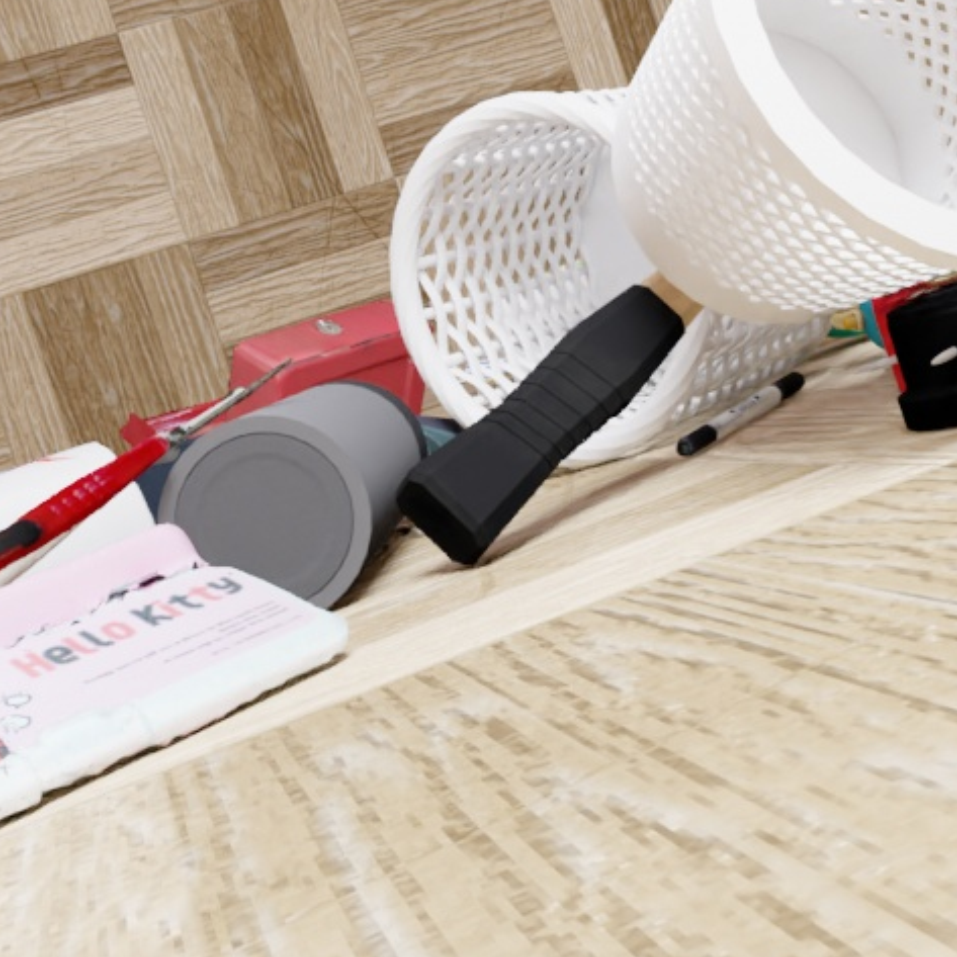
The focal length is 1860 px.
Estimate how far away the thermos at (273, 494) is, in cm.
83.2
